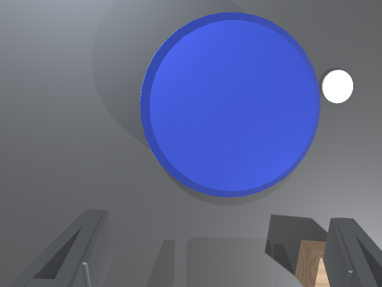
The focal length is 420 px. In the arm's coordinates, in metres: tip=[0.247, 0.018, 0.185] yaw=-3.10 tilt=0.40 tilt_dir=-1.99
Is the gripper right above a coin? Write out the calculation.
Coin: at (337, 86)
Where the gripper would land: (182, 163)
Offset right in the image ≈ 0.088 m
Offset up in the image ≈ 0.037 m
Image right, in the arm's axes = (cos(yaw), sin(yaw)) = (cos(-3.10), sin(-3.10)) = (-0.999, -0.042)
Image up, in the arm's axes = (-sin(yaw), cos(yaw)) = (0.042, -0.999)
Move = offset right * image right + offset up * image up = 0.088 * (-0.999, -0.042) + 0.037 * (0.042, -0.999) = (-0.086, -0.041) m
Goal = tip + move = (0.247, 0.018) + (-0.086, -0.041) = (0.161, -0.023) m
Length of the move = sqrt((-0.086)^2 + (-0.041)^2) = 0.095 m
Lined up (within 0.02 m)? 0.095 >= 0.02, so no
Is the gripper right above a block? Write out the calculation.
Block: at (313, 270)
Where the gripper would land: (182, 163)
Offset right in the image ≈ 0.072 m
Offset up in the image ≈ -0.060 m
Image right, in the arm's axes = (cos(yaw), sin(yaw)) = (cos(-3.10), sin(-3.10)) = (-0.999, -0.042)
Image up, in the arm's axes = (-sin(yaw), cos(yaw)) = (0.042, -0.999)
Move = offset right * image right + offset up * image up = 0.072 * (-0.999, -0.042) + (-0.060) * (0.042, -0.999) = (-0.074, 0.057) m
Goal = tip + move = (0.247, 0.018) + (-0.074, 0.057) = (0.173, 0.075) m
Length of the move = sqrt((-0.074)^2 + 0.057^2) = 0.093 m
Lined up (within 0.02 m)? 0.093 >= 0.02, so no
